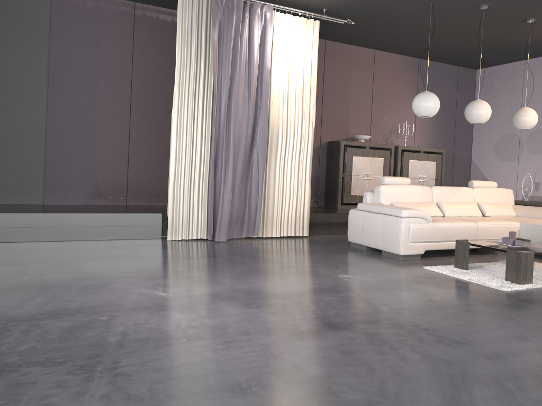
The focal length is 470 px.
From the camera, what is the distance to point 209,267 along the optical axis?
4044mm

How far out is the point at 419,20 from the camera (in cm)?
640

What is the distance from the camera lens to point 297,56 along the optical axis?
19.8 feet

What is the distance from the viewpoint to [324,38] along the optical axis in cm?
749

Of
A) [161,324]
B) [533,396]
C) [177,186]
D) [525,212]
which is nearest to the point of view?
[533,396]

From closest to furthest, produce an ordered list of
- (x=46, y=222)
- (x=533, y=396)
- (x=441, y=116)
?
(x=533, y=396), (x=46, y=222), (x=441, y=116)

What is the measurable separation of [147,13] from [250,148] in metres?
2.39

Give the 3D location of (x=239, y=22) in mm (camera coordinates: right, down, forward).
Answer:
(-367, -1837, 5465)

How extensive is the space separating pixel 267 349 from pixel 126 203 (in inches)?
175

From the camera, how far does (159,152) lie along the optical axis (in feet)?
21.1

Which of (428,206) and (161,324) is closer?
(161,324)

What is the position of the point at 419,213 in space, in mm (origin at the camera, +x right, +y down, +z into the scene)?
(1534, 352, 4845)

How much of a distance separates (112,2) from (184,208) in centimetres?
290

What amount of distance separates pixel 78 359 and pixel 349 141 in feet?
19.2

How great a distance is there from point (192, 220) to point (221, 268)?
5.18 ft

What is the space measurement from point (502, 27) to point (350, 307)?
529cm

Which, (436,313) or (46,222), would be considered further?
(46,222)

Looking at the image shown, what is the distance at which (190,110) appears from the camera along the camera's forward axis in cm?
542

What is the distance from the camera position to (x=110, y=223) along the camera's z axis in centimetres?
522

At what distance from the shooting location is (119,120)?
20.3ft

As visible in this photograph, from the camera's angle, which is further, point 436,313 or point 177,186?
point 177,186

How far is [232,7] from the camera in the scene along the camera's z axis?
5399mm

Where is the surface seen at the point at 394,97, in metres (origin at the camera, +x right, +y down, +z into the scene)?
(2.17, -1.45, 8.23)
